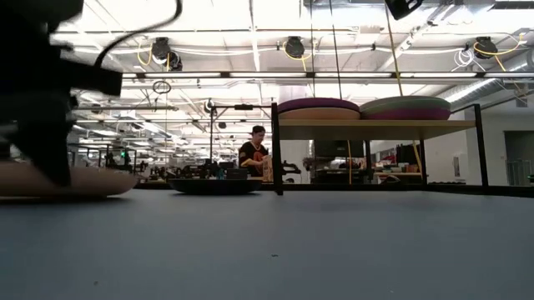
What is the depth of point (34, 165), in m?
0.268
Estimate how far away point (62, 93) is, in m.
0.214
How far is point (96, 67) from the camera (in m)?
0.277
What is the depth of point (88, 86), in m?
0.275
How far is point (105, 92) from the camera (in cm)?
28.4
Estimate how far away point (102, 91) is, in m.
0.282
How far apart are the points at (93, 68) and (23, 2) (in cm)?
8.1
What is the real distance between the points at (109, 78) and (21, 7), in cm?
8.7
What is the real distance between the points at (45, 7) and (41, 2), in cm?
1.1
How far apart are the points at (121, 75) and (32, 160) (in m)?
0.119
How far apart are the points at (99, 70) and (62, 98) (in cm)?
7.7
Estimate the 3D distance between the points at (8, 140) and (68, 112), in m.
0.084
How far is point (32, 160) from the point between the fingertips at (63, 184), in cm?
4.1
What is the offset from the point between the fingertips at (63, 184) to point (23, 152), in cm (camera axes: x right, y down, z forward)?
-1.1, -3.5, -3.6
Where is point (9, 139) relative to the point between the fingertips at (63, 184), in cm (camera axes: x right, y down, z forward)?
-1.5, -4.7, -4.7
